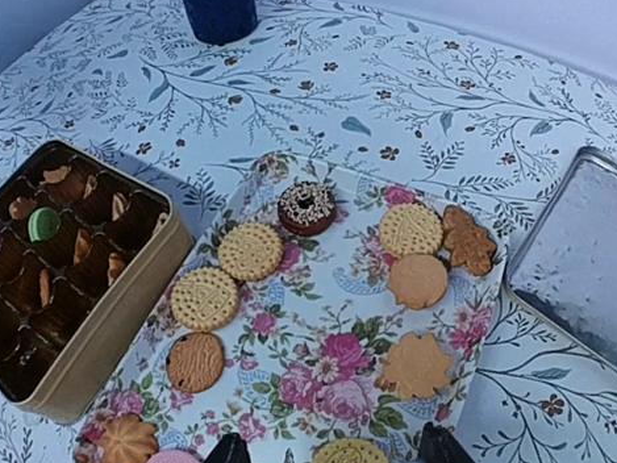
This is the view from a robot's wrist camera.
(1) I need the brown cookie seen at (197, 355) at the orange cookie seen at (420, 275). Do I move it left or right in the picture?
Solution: right
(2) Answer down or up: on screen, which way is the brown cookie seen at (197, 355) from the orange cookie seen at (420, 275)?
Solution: down
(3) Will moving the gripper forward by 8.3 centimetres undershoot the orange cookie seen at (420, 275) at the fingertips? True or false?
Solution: true
